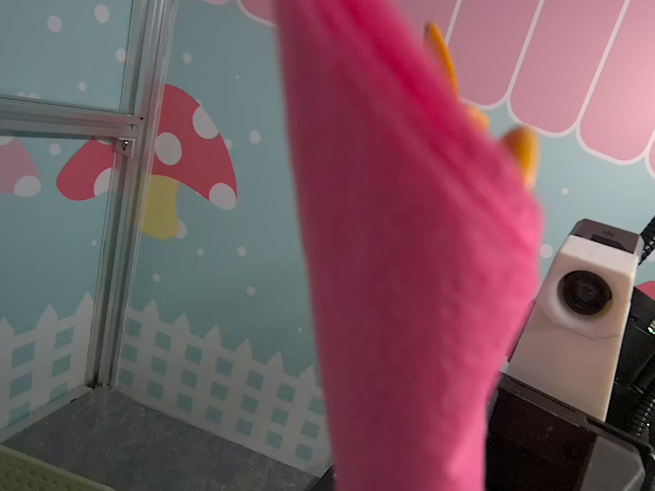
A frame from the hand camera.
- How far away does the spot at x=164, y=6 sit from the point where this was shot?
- The camera is 0.676 m from the spot at x=164, y=6.
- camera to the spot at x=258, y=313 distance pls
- Close to 0.732 m.
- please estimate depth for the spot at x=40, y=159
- It's 0.638 m away.
